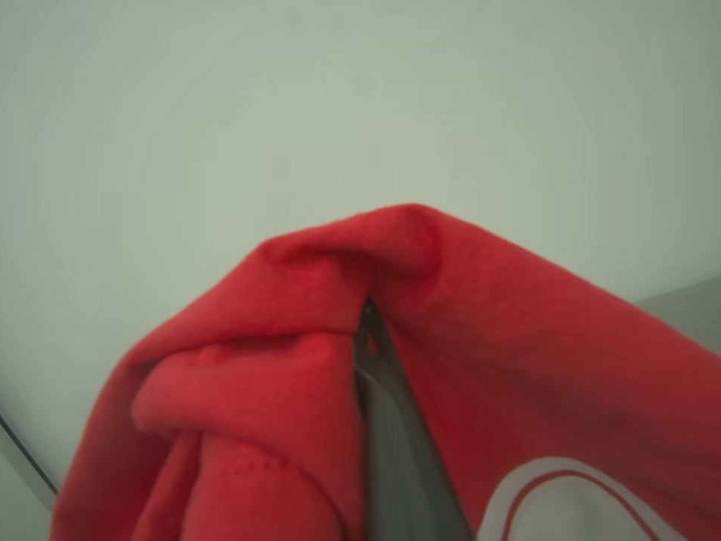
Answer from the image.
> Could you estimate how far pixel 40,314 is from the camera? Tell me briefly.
Pixel 40,314 appears at a camera distance of 0.611m.
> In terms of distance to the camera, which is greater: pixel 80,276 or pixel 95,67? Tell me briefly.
Of the pair pixel 80,276 and pixel 95,67, the one farther out is pixel 80,276.
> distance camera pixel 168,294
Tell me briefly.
Along the camera's viewing axis, pixel 168,294 is 0.576m out.
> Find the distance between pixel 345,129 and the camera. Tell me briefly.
The range from the camera to pixel 345,129 is 0.485m.
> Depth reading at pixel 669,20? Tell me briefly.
From the lens, pixel 669,20 is about 0.410m away.
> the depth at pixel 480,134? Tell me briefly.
The z-distance from the camera to pixel 480,134 is 0.468m.
